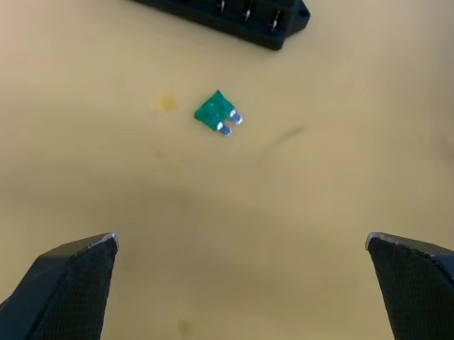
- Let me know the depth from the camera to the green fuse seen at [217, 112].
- The depth is 18.0 centimeters.
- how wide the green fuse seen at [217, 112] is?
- My estimate is 1.8 centimeters.
